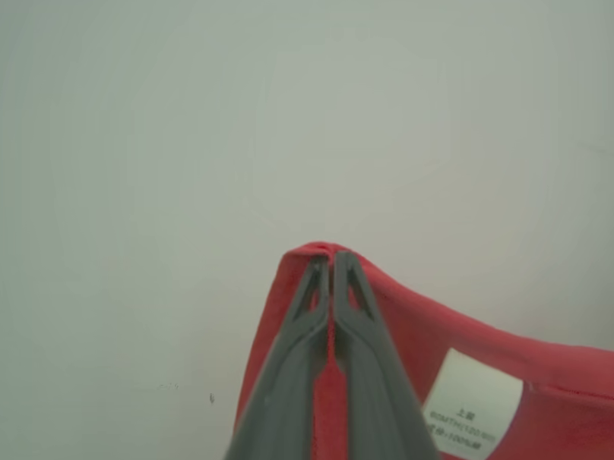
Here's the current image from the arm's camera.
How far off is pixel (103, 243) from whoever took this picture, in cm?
27.7 cm
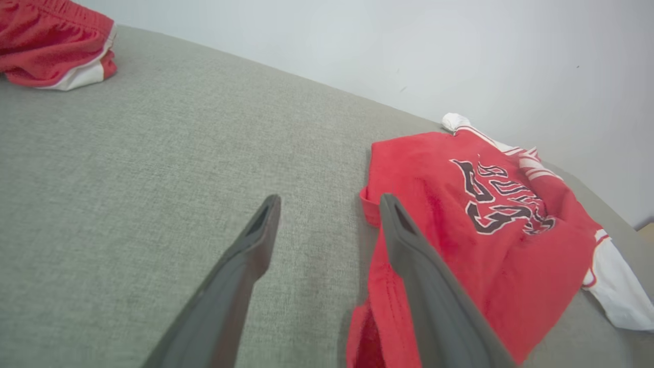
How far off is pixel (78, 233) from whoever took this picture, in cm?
13.0 cm
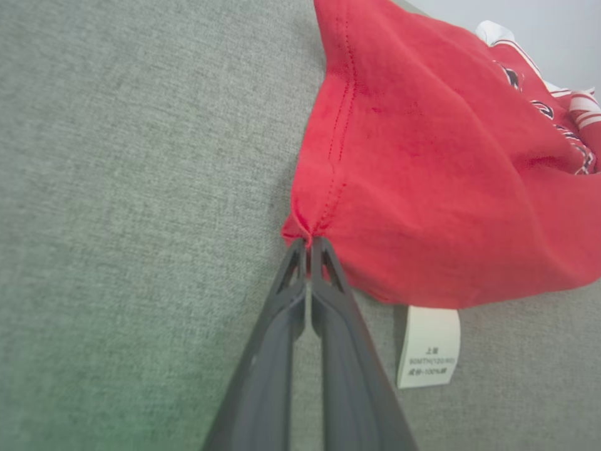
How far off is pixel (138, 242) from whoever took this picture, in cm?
9.4 cm
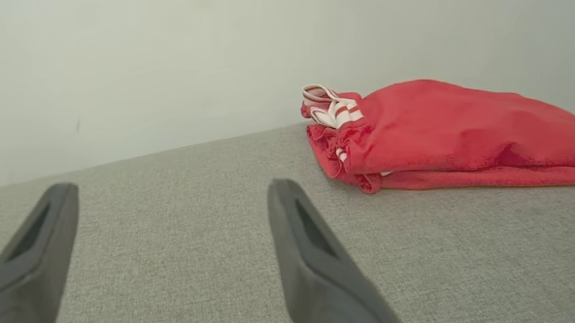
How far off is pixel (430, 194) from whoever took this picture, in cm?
35.1 cm
